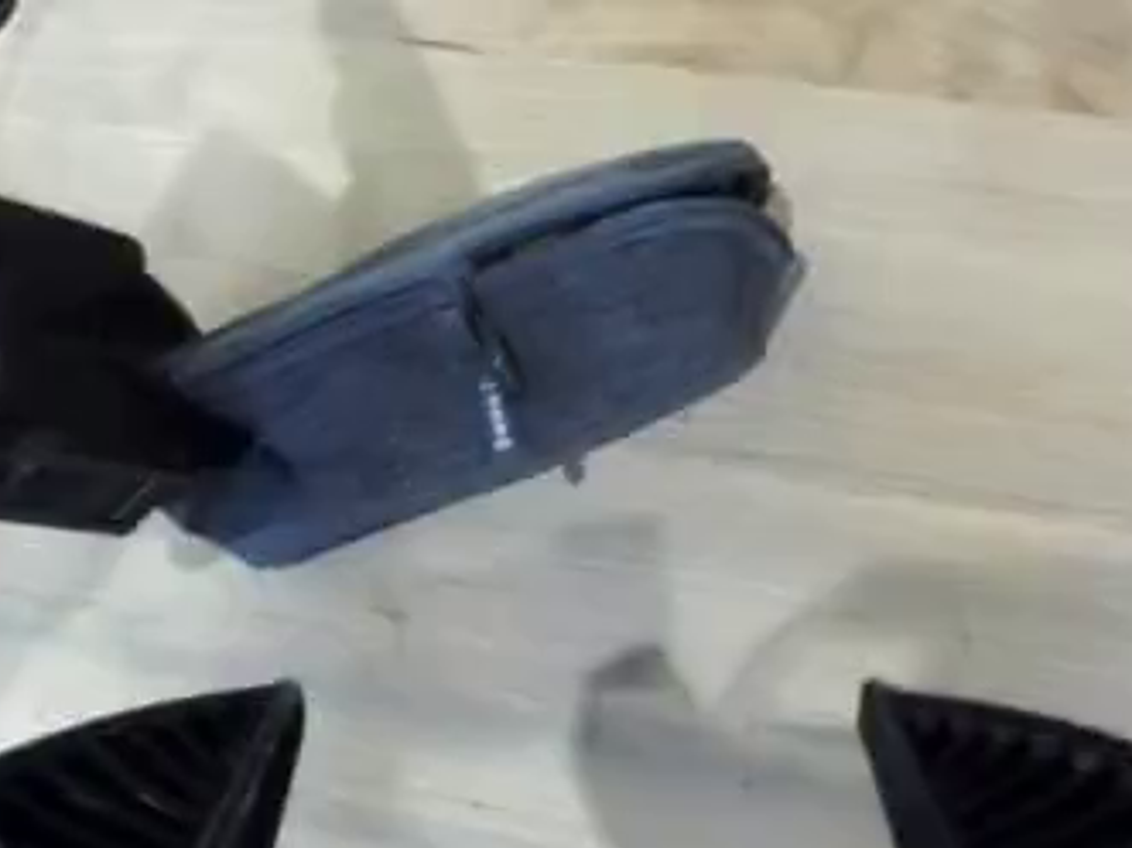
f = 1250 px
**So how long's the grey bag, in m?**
0.179 meters

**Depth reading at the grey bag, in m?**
0.375 meters

